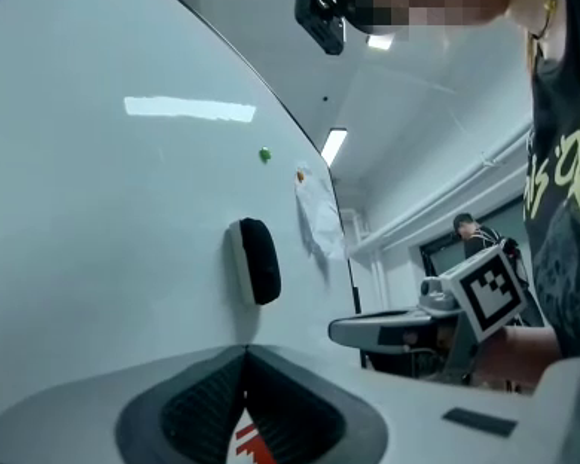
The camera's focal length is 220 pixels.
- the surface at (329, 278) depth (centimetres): 62.7
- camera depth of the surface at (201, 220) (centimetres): 25.8
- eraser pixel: (256, 262)
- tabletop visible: 0
